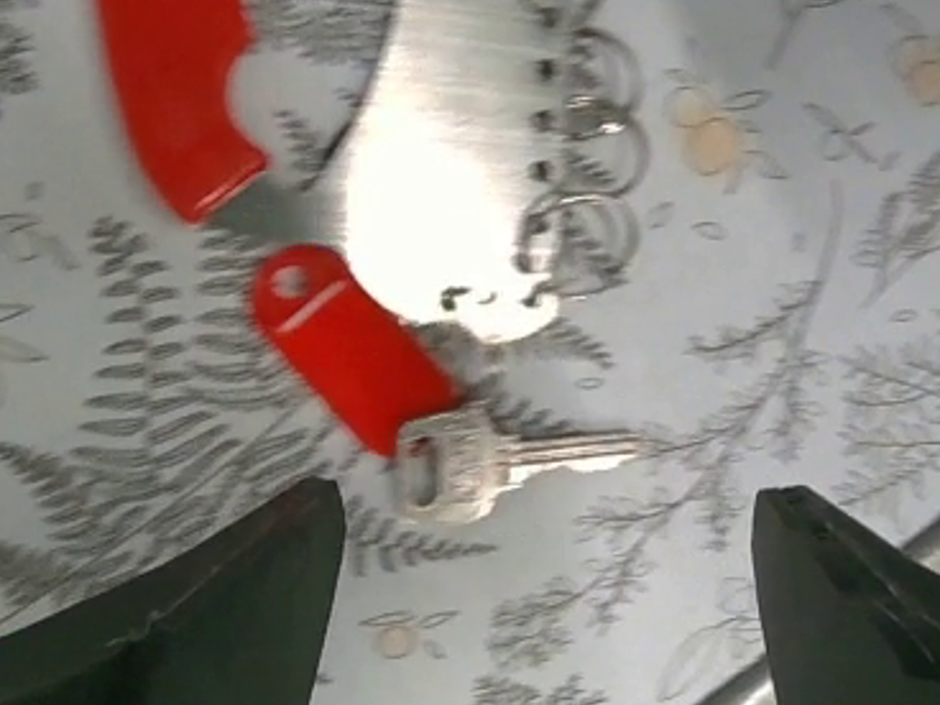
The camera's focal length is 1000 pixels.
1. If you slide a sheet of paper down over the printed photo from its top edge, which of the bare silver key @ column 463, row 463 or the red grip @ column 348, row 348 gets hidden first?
the red grip
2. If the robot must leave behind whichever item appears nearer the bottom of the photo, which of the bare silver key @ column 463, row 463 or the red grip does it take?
the red grip
